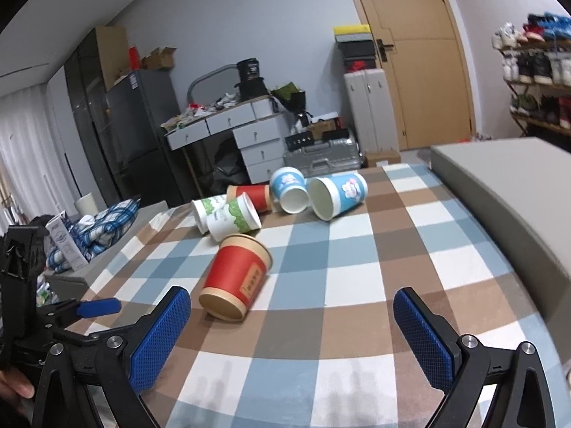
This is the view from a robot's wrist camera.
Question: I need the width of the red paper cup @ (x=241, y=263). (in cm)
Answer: 5.8cm

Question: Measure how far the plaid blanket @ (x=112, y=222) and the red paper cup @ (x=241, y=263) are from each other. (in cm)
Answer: 40.3cm

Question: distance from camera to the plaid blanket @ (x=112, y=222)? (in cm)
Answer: 44.0cm

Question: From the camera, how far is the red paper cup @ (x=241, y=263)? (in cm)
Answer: 25.2cm

